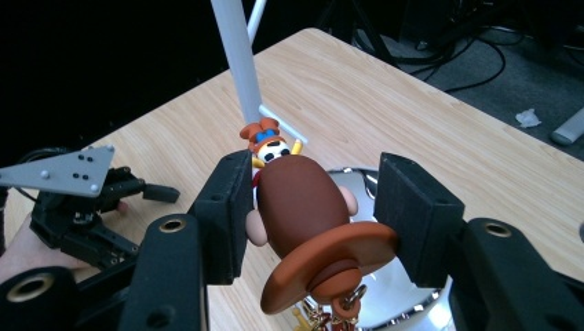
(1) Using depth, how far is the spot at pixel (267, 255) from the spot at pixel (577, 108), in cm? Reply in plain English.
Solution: Straight line: 153.2 centimeters.
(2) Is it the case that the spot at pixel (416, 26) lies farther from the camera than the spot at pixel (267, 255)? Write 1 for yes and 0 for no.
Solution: 1
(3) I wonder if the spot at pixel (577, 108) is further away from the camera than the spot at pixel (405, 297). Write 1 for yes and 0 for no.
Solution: 1
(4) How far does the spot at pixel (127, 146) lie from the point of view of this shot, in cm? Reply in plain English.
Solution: That's 45.2 centimeters.
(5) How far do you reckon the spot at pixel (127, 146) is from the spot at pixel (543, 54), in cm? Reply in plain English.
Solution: roughly 183.8 centimeters
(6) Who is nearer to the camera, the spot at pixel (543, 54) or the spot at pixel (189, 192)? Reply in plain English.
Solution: The spot at pixel (189, 192) is the nearer one.
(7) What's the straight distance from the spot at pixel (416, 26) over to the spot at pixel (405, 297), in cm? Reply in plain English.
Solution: ~153.2 centimeters
